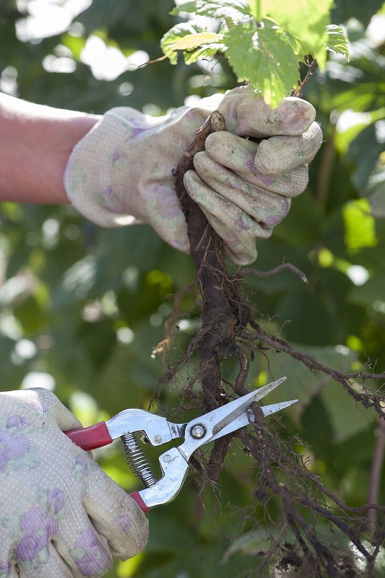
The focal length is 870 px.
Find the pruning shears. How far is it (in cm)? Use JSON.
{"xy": [170, 433], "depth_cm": 53.1}
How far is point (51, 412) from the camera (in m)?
0.521
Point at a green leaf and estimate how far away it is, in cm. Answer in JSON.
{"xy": [264, 59], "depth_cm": 46.2}
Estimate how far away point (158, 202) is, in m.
0.608
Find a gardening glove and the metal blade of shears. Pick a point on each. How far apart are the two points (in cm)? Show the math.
Gardening glove: pixel (219, 178), depth ~ 55.9 cm
Metal blade of shears: pixel (222, 420), depth ~ 52.7 cm
Difference in the image plane ~ 15.0 cm
Depth difference = 55.9 - 52.7 = 3.2 cm
Distance = sqrt(difference in the image plane**2 + depth difference**2) = sqrt(15.0**2 + 3.2**2) = 15.3 cm
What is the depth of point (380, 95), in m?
0.742
